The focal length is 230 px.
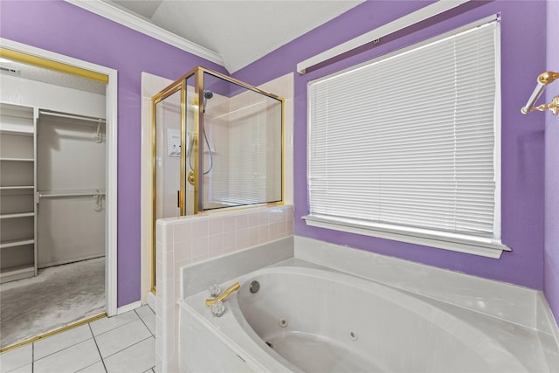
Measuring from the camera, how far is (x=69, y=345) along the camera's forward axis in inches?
59.7

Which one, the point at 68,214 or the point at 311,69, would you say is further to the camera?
the point at 68,214

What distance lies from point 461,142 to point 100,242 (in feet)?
13.9

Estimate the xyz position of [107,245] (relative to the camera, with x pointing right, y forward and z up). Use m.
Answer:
(-1.43, 1.88, -0.49)

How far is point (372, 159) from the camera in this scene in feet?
5.00

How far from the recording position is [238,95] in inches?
74.2

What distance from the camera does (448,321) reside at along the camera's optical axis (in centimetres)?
104

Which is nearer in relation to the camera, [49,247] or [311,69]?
[311,69]

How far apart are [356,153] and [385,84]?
468 mm

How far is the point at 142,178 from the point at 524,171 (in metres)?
2.55

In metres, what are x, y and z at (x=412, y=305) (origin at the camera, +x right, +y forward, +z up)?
(0.68, 1.16, -0.61)

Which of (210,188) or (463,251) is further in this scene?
(210,188)

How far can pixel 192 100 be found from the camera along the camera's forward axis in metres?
1.58

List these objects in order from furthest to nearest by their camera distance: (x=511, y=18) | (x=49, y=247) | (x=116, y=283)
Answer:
(x=49, y=247) → (x=116, y=283) → (x=511, y=18)

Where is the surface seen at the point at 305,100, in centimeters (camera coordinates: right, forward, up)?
(22, 188, 72)

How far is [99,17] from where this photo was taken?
5.88 feet

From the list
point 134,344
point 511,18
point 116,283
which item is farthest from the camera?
point 116,283

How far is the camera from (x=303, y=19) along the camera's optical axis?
1.81 metres

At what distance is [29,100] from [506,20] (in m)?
4.21

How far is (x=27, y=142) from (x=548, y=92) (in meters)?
4.51

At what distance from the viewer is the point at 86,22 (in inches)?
68.3

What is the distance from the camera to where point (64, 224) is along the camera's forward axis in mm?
3006

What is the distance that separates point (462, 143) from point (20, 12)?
112 inches
